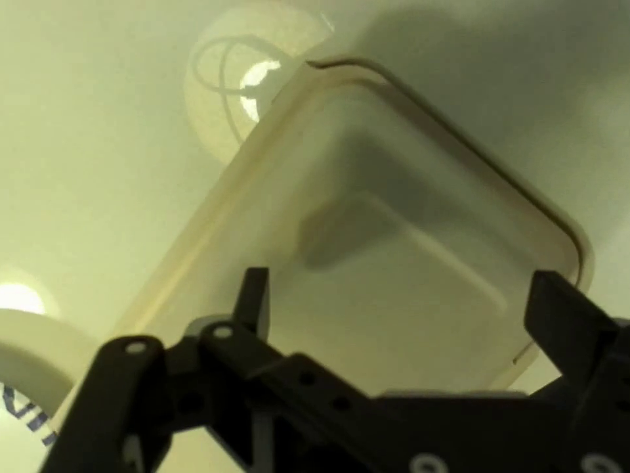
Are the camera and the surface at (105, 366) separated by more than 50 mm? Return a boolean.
true
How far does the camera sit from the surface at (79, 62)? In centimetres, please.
approximately 22.6 cm
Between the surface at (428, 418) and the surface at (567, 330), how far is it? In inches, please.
approximately 2.7 in
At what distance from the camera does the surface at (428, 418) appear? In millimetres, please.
approximately 90 mm
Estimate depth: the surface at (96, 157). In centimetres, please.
approximately 23.9 cm
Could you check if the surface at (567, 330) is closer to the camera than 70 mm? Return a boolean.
false
